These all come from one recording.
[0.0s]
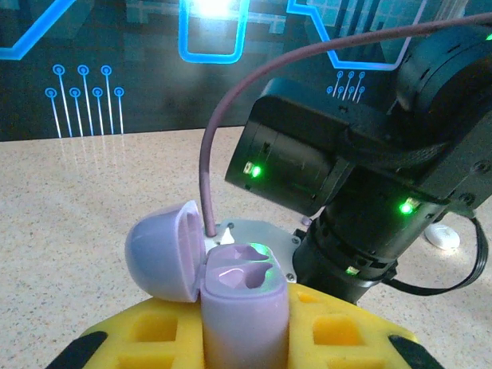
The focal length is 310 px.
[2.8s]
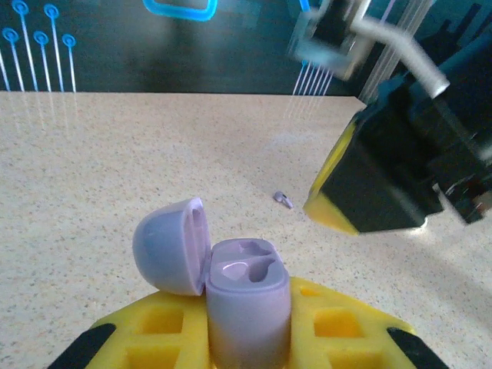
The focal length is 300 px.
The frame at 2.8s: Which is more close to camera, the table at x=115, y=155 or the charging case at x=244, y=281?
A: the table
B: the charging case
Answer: B
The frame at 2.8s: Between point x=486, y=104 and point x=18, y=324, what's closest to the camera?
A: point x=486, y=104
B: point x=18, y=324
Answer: A
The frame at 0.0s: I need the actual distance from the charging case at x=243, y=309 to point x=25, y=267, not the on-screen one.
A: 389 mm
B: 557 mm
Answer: A
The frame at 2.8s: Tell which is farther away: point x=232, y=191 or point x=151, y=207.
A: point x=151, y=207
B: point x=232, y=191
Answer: B
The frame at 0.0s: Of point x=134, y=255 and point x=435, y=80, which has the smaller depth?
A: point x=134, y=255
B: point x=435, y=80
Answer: A
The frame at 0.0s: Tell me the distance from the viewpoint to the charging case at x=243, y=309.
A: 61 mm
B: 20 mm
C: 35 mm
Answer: A
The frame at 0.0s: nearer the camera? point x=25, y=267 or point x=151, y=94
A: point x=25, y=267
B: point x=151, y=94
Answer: A
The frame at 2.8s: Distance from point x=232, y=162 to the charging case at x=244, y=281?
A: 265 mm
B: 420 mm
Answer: B
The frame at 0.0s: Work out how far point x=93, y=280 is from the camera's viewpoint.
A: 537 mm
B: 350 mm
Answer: B
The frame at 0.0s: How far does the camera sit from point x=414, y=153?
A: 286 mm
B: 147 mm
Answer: B
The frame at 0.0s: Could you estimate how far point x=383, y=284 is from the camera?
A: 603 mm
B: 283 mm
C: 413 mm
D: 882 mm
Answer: C
